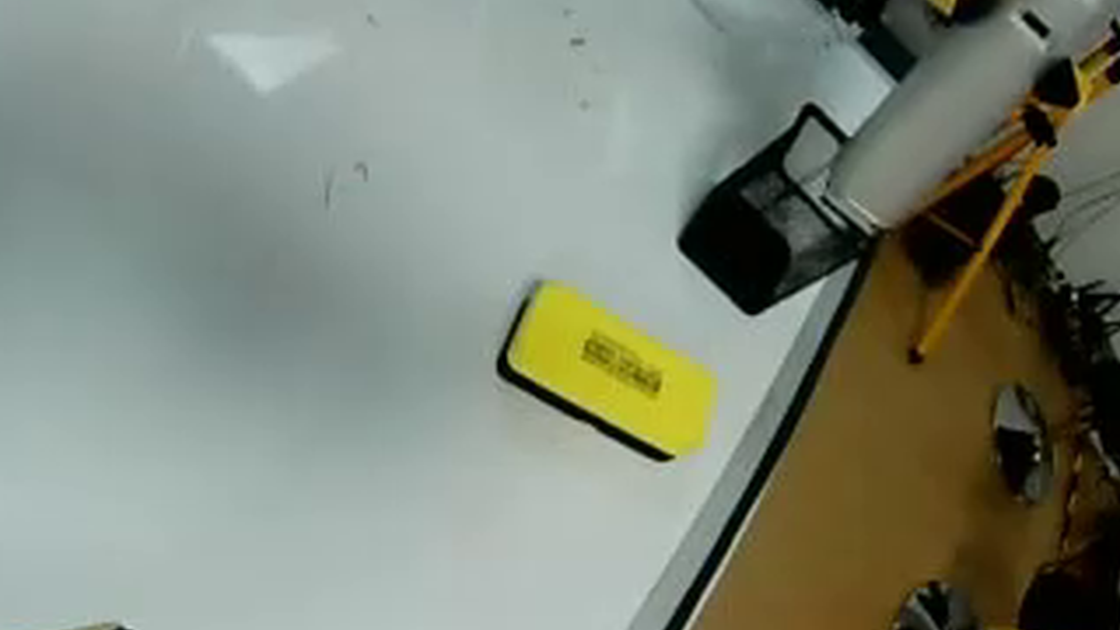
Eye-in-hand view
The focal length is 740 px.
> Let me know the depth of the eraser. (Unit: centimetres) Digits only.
36.3
